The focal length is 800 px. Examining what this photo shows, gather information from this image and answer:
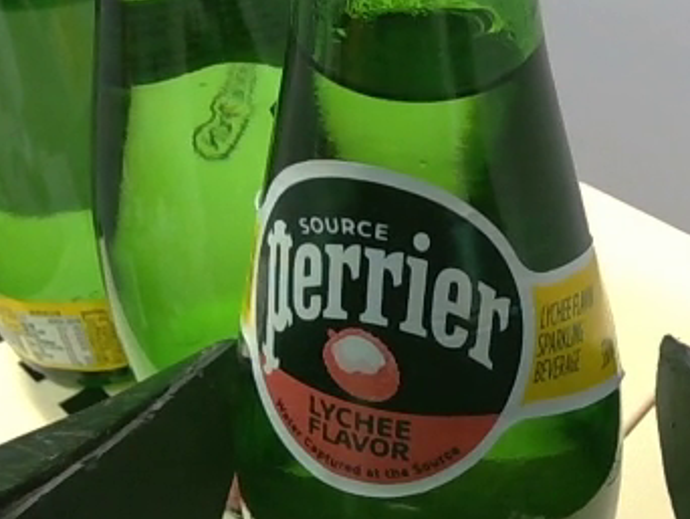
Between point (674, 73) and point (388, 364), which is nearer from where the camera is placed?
point (388, 364)

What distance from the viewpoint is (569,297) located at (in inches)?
3.87

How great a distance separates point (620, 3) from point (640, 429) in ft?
0.856

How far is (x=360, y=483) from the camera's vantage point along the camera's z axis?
0.343 feet

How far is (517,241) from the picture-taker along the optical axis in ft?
0.299

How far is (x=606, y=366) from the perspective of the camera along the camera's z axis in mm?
109

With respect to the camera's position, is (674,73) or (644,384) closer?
(644,384)

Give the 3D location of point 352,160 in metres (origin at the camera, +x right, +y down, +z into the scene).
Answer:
(0.001, -0.011, 0.089)

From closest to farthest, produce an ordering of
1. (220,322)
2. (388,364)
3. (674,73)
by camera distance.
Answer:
(388,364) < (220,322) < (674,73)

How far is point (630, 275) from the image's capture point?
0.266 m

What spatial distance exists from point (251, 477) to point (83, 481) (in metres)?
0.032

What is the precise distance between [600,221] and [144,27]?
192 mm

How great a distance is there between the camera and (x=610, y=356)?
0.111 m

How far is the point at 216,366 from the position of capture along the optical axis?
137mm

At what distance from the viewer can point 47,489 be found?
8.8 cm

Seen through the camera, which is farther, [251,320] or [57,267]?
[57,267]

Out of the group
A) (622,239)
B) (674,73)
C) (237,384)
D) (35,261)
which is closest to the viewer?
(237,384)

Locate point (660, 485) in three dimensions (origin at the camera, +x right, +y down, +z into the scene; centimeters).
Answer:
(8.7, 6.3, 20.8)

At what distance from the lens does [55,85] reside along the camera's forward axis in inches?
7.96

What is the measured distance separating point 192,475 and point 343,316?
4.8cm

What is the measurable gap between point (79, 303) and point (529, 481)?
15.8 centimetres

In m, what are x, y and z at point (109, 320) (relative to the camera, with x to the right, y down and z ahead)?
(-0.065, 0.017, 0.235)

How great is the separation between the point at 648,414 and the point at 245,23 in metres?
0.160
